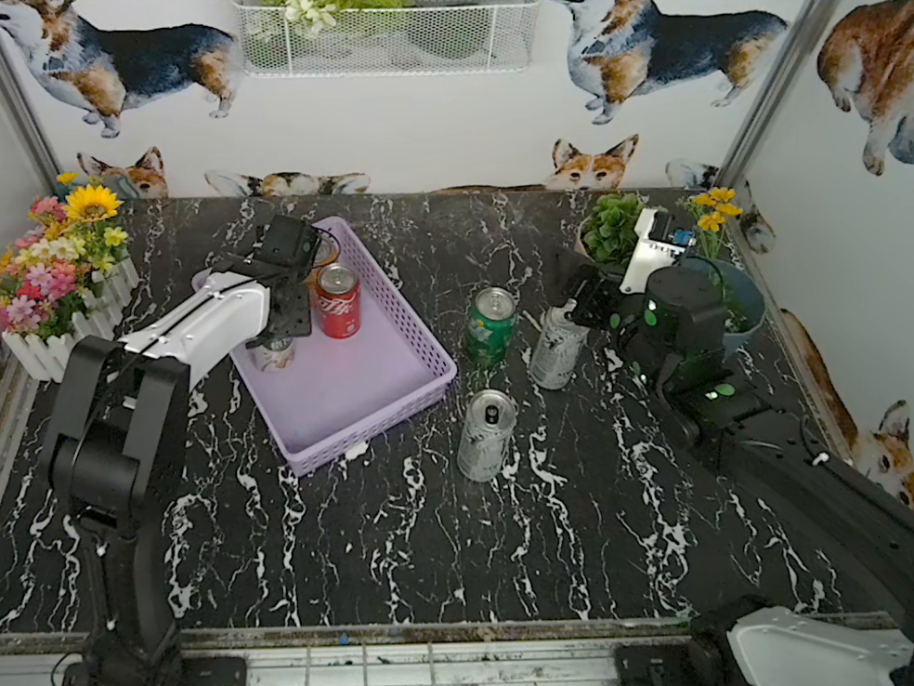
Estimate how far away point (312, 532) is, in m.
0.869
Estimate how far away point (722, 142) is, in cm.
120.4
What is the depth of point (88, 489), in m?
0.520
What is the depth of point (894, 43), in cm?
88.7
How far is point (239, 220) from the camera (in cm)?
120.8
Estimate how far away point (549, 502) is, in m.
0.894
